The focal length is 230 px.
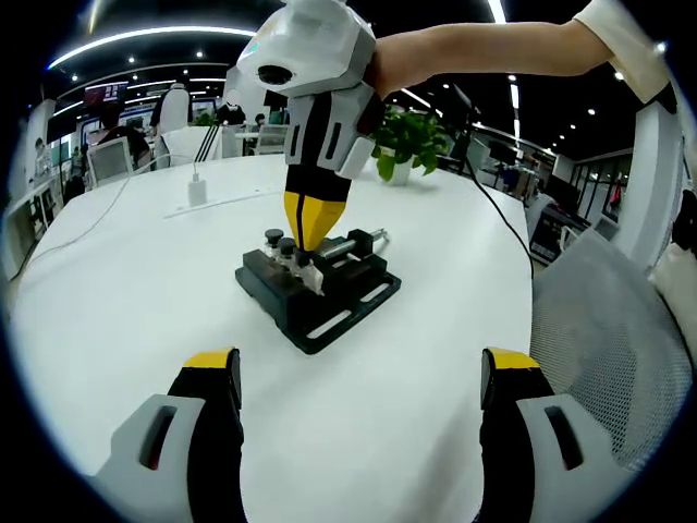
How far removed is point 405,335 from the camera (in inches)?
8.30

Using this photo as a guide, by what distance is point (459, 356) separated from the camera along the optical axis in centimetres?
19.2

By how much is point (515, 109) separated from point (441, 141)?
17.350 feet

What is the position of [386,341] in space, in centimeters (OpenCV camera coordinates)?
(2.7, 8.1, 20.0)

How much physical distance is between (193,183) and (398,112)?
64.3 centimetres

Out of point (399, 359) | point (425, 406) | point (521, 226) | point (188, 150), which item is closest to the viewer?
point (425, 406)

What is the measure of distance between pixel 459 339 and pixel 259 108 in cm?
537.0

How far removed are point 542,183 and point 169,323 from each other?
18.473 ft

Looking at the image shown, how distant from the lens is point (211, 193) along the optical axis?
0.462 meters

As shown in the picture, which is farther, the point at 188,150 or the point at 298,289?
the point at 188,150

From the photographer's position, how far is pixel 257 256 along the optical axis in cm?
20.5

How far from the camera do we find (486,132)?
4666 millimetres

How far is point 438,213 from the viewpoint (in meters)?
0.594

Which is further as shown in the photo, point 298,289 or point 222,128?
point 222,128

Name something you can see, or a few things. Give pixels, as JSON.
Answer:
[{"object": "mesh chair", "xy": [610, 316]}]

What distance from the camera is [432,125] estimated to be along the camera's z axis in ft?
2.185

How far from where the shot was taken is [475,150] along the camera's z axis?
14.583ft

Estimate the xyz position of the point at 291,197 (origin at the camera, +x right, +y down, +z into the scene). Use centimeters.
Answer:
(-5.2, -4.4, 17.4)
